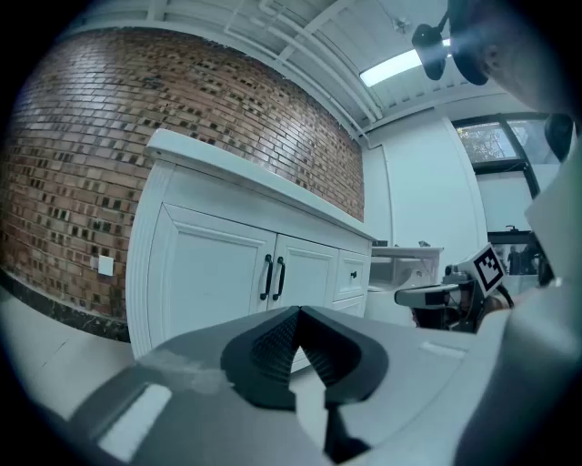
Need depth of the surface at (x=407, y=261) from the camera.
a) 0.525 m
b) 2.295 m
c) 4.798 m
d) 1.097 m
d)
What's the camera depth reading for the surface at (x=315, y=188)?
a) 0.660 m
b) 0.225 m
c) 0.385 m
d) 1.128 m
d)
If I'm looking through this camera, how far away is the surface at (x=262, y=238)?
a) 0.360 m
b) 0.238 m
a)
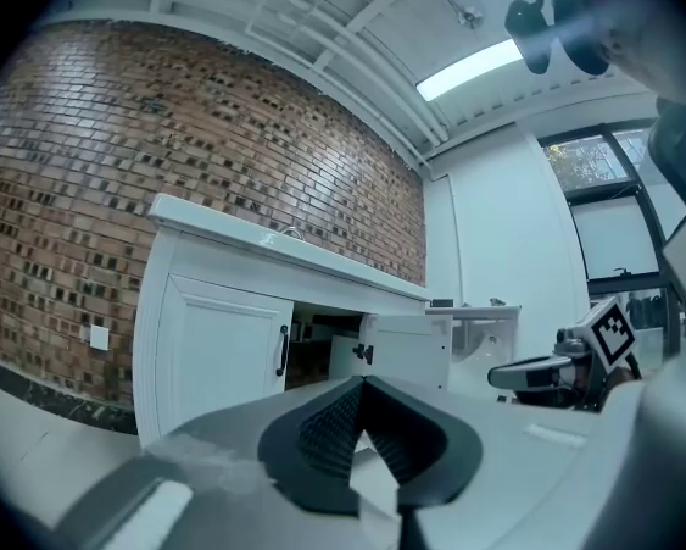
Need depth of the surface at (x=205, y=381) from the camera.
a) 0.068 m
b) 0.145 m
c) 0.032 m
d) 0.310 m
d)
What's the camera depth reading for the surface at (x=308, y=309)?
a) 0.415 m
b) 0.581 m
b)
If I'm looking through this camera, how far away is the surface at (x=300, y=323)?
a) 1.443 m
b) 0.347 m
c) 2.943 m
d) 0.707 m
d)
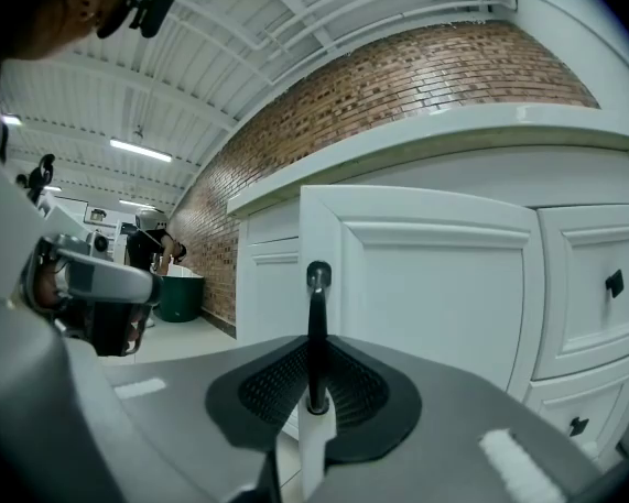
Need depth of the surface at (x=235, y=198) from the camera.
a) 0.710 m
b) 1.155 m
c) 0.437 m
c)
What's the camera depth reading for the surface at (x=214, y=157)?
a) 3.657 m
b) 5.709 m
c) 2.343 m
c)
If I'm looking through this camera, how far away is the surface at (x=435, y=121)?
a) 0.290 m
b) 0.155 m
b)
